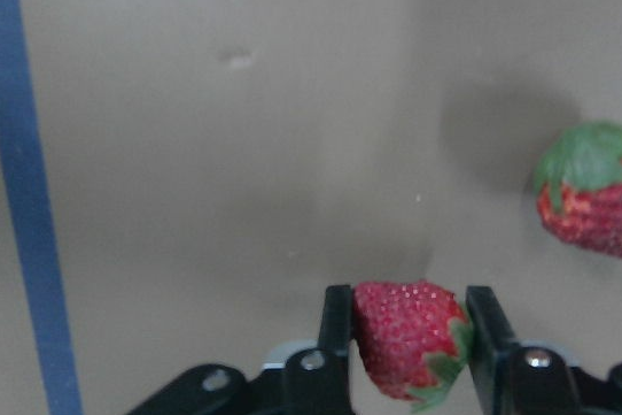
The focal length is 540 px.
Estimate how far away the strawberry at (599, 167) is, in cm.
13.3
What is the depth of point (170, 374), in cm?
16.5
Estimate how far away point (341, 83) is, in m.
0.131
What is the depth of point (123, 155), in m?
0.132
